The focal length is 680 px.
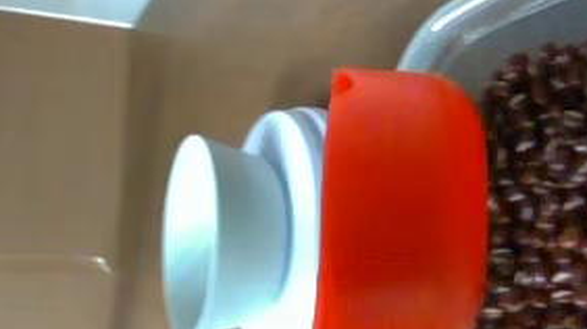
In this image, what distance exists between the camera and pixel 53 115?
45.85 inches

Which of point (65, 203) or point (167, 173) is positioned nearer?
point (167, 173)

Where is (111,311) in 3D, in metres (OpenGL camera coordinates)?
(-0.307, -0.248, -1.163)

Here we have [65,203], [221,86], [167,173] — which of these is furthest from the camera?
[65,203]

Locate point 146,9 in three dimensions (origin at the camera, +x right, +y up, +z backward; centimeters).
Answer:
(-23.4, 25.0, -109.4)

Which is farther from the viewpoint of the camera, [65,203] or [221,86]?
[65,203]

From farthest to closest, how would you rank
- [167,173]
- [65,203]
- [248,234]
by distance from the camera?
[65,203]
[167,173]
[248,234]

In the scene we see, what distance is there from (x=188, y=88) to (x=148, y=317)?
1.049 feet

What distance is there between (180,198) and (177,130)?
386 mm

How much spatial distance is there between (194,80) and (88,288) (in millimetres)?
542

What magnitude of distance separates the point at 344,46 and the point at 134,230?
2.275ft

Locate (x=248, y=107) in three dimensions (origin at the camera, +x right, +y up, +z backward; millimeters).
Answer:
(-38, 50, -587)

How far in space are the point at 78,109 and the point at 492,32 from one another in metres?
1.078

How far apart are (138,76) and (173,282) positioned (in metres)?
0.742

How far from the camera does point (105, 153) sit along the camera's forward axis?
3.891ft

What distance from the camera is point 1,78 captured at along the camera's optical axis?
1.142m

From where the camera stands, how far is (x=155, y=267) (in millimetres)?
890

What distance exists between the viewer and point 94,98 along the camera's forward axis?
3.910 feet

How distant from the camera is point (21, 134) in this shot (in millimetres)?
1143

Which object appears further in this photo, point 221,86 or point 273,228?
point 221,86

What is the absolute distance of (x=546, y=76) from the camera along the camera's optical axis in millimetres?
189

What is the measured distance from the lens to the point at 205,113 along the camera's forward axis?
71.8 cm

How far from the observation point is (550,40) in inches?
7.29
